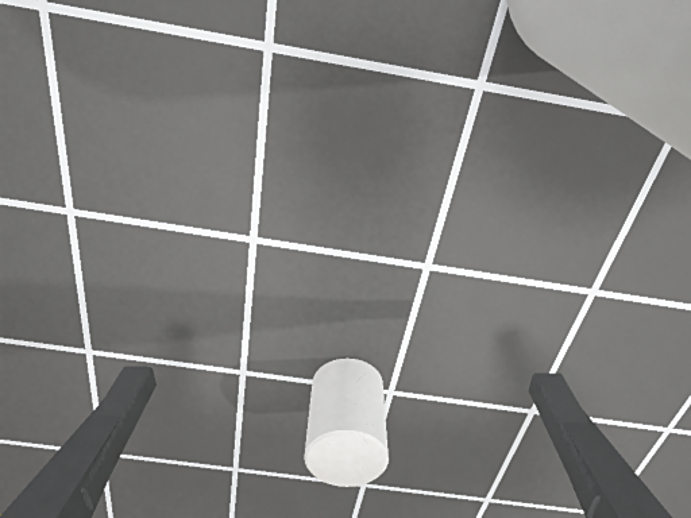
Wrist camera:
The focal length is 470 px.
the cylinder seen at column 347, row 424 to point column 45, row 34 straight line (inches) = 5.5
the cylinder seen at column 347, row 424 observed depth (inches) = 5.8
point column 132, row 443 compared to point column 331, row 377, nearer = point column 331, row 377
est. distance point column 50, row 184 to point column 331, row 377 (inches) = 4.4
